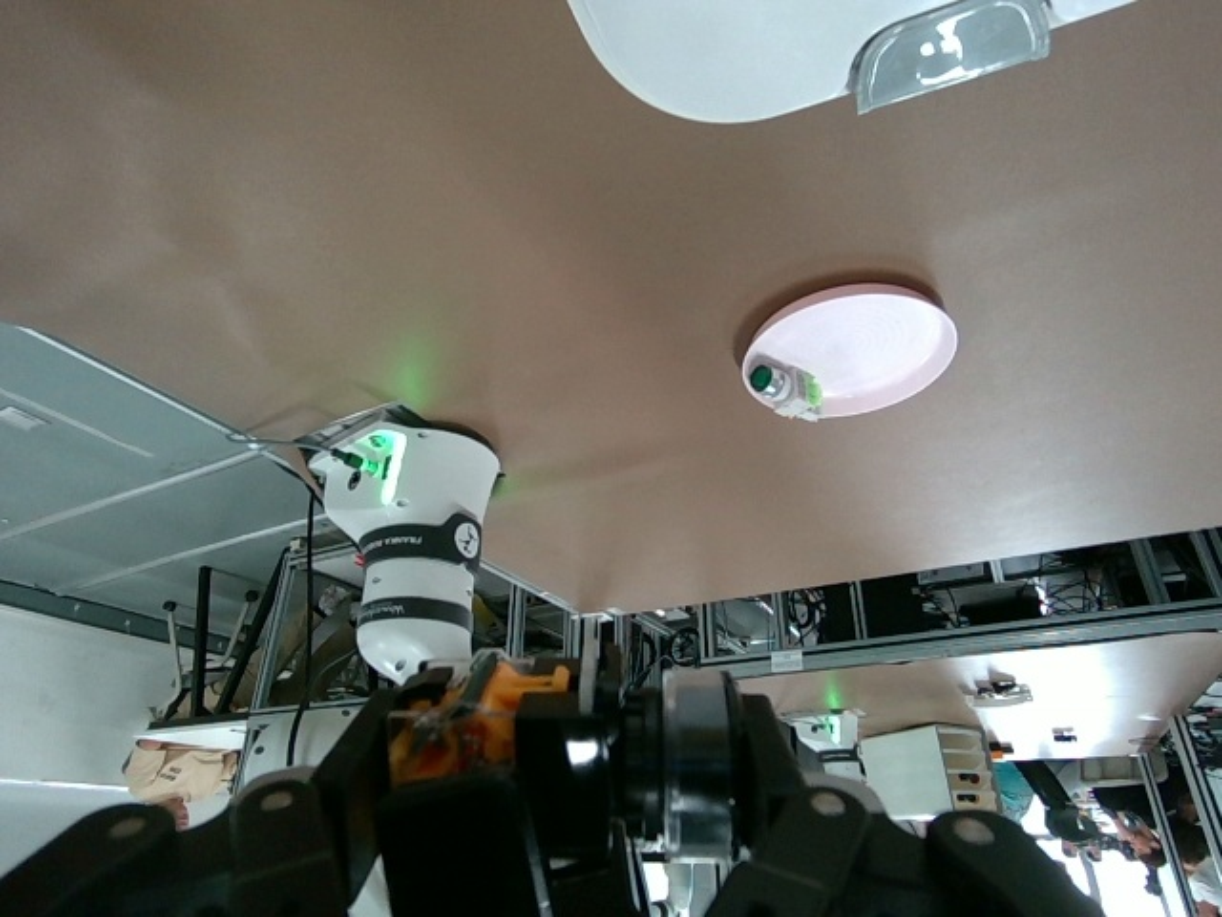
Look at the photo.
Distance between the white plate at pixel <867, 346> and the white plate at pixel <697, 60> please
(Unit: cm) 43.0 centimeters
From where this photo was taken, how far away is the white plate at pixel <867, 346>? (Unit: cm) 64.8 centimeters
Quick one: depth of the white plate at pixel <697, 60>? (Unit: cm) 26.4 centimeters
